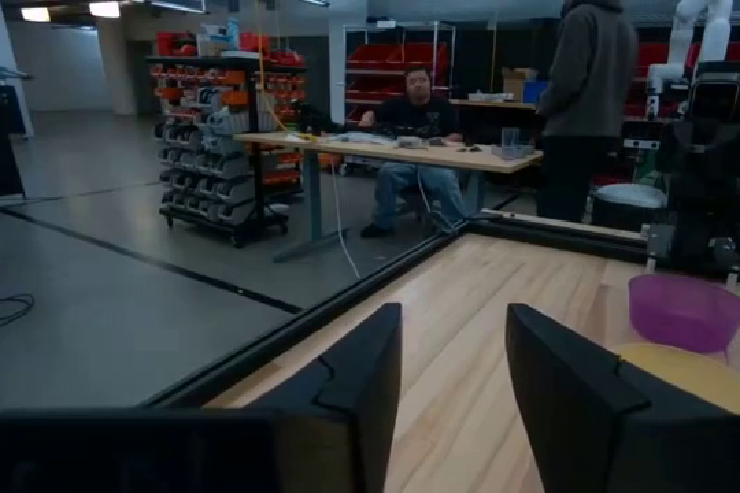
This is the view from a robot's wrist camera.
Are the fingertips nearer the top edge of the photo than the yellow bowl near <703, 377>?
yes
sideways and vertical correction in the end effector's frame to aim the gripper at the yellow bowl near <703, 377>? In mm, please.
221 millimeters right; 166 millimeters down
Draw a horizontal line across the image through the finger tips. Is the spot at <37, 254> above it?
yes
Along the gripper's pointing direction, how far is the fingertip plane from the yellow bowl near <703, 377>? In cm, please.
21.0 centimeters
